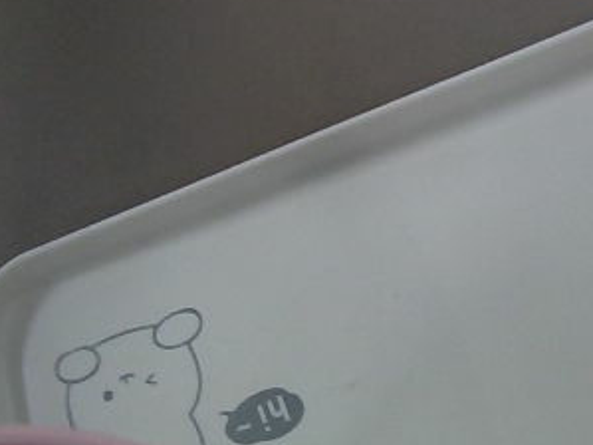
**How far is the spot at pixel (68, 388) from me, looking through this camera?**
I'd estimate 33.0 cm.

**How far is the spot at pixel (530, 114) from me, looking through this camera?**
I'd estimate 28.3 cm.

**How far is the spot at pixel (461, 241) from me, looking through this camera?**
I'd estimate 28.3 cm.

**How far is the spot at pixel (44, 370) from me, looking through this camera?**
I'd estimate 33.6 cm.

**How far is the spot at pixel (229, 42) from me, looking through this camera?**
I'd estimate 33.6 cm.

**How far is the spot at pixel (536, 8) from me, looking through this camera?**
I'd estimate 29.1 cm.

